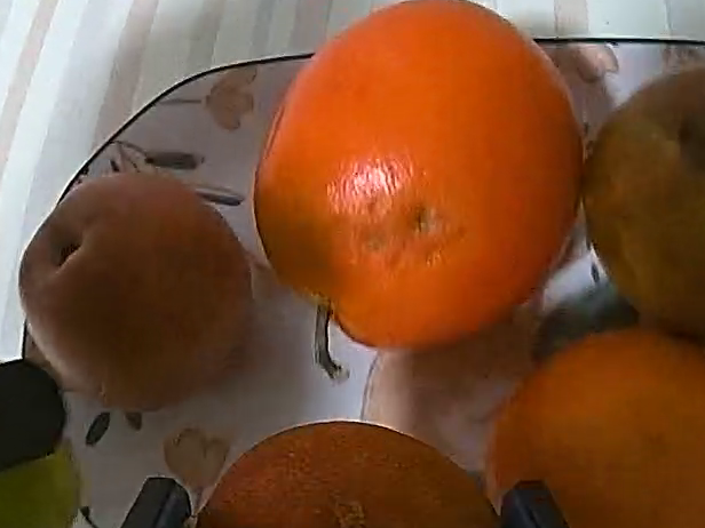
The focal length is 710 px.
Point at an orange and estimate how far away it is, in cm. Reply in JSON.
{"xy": [414, 190], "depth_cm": 13.9}
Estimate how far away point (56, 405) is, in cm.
12.6
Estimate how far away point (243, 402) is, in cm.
21.2
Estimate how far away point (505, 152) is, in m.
0.139
